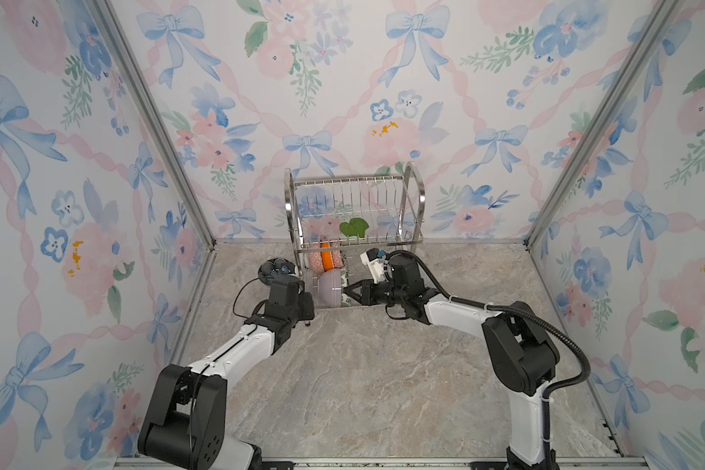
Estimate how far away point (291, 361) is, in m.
0.941
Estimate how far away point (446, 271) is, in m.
1.150
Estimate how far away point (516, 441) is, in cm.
64.9
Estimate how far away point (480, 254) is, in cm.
119.5
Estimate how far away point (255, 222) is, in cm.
120.8
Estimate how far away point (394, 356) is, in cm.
95.2
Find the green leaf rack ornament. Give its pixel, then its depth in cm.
(357, 227), 88.5 cm
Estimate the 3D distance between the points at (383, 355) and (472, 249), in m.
0.540
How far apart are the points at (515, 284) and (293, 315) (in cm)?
77.2
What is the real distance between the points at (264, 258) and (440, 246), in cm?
63.2
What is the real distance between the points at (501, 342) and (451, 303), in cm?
15.7
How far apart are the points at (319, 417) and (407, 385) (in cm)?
24.5
